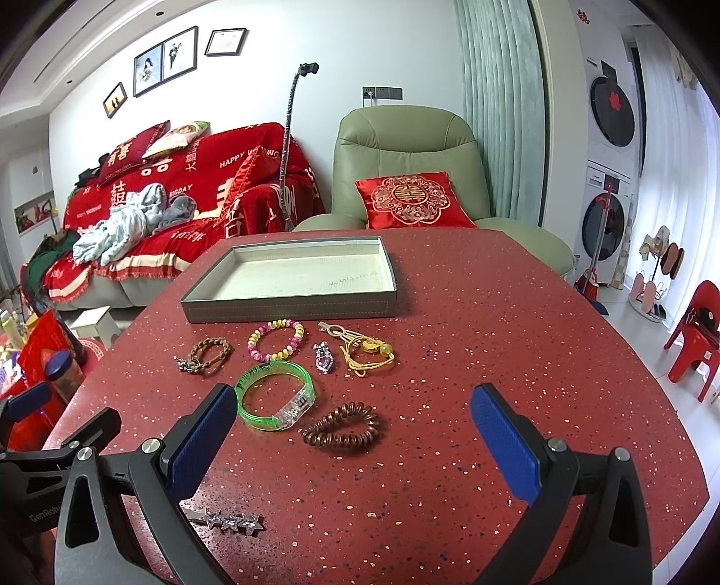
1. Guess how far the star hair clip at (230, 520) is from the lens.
It's 5.4 in away.
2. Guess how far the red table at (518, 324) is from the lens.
It's 12.4 in away.
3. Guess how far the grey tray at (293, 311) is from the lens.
It's 13.1 in away.
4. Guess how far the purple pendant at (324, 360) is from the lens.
It's 10.6 in away.
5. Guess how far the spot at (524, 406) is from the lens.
It's 8.2 in away.
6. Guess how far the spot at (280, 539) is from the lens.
It's 5.1 in away.
